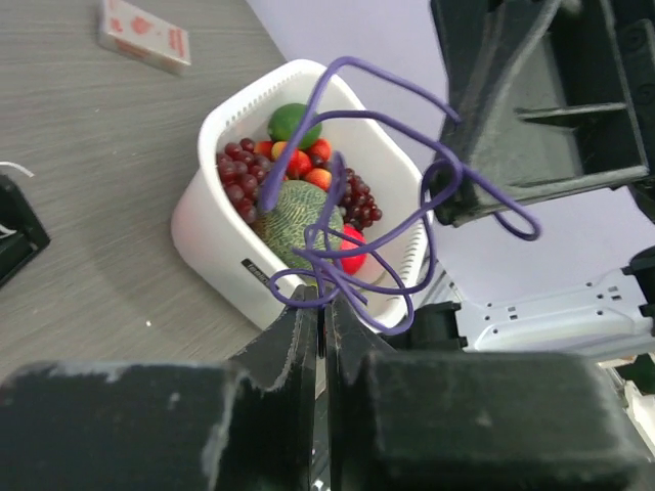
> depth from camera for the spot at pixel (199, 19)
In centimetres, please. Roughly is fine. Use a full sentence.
Along the camera's viewing axis, the spot at pixel (199, 19) is 66 cm out.
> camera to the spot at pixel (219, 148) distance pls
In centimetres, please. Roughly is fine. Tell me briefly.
The depth of the spot at pixel (219, 148) is 43 cm.
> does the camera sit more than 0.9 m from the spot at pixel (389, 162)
No.
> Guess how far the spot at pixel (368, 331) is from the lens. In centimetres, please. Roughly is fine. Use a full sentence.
From the viewpoint of this photo, the spot at pixel (368, 331) is 10 cm away.
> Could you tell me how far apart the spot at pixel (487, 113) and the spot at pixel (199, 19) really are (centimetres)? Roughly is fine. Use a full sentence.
A string stretched from the spot at pixel (487, 113) to the spot at pixel (199, 19) would measure 70 cm.
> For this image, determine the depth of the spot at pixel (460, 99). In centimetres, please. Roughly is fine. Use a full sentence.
From the viewpoint of this photo, the spot at pixel (460, 99) is 12 cm away.
